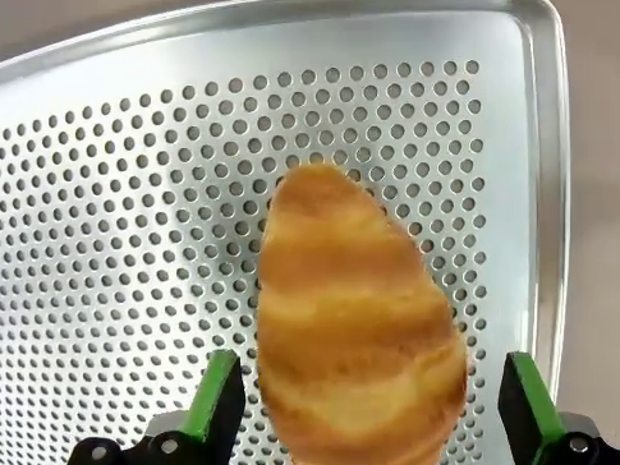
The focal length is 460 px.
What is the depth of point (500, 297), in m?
0.177
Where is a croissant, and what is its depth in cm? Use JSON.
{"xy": [358, 382], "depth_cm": 12.2}
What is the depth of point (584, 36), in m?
0.156
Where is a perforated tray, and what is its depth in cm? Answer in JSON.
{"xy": [543, 171], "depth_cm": 16.4}
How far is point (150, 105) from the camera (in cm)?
14.4
